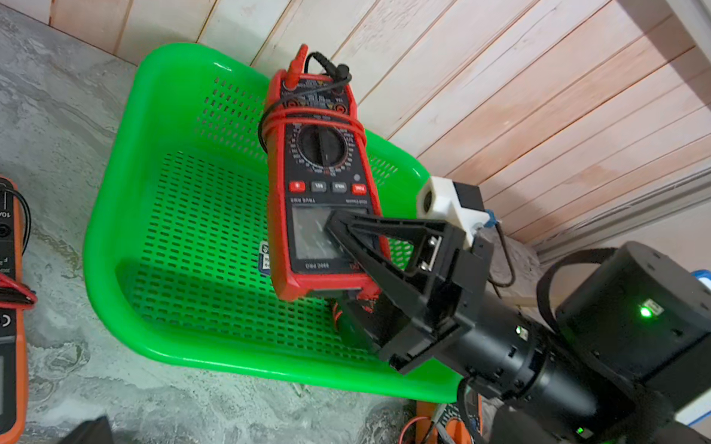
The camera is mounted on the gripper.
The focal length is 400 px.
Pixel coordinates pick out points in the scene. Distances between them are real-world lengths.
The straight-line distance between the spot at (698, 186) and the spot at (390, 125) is 525 mm.
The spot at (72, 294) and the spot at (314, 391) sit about 232 mm from each other.
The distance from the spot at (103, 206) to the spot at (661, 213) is 846 mm.
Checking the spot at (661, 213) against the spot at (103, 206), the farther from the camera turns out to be the spot at (661, 213).
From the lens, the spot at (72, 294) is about 287 mm away.
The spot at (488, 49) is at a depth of 484 mm.
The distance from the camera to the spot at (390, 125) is 560 mm.
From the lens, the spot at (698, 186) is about 722 mm away.
